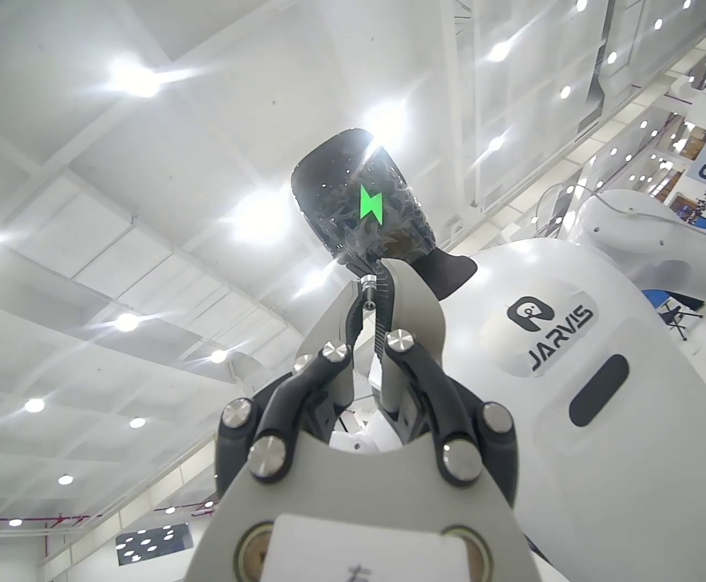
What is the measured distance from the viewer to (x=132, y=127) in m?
2.149

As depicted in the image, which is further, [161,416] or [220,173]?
[161,416]

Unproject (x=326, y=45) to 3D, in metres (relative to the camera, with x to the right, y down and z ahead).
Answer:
(-0.307, -2.190, 2.336)

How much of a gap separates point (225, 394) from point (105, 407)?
5.311 feet

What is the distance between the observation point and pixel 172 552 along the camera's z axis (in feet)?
12.939

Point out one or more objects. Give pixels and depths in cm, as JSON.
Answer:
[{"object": "small knurled screw", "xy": [367, 288], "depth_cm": 11.7}]

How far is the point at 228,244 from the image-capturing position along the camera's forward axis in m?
3.133

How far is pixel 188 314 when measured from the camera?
10.799ft

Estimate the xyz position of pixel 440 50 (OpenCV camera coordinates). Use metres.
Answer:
(0.859, -2.433, 2.668)

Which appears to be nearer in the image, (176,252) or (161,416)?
(176,252)

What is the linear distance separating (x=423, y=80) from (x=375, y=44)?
2.189ft

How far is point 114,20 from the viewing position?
1680mm

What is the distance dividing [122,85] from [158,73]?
319 mm

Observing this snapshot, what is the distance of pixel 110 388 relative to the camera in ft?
10.561

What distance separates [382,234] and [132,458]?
6.233 metres

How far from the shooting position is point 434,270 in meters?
0.356

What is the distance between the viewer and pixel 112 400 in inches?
131.50

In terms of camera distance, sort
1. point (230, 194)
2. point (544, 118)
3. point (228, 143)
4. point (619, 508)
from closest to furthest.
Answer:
point (619, 508) → point (228, 143) → point (230, 194) → point (544, 118)
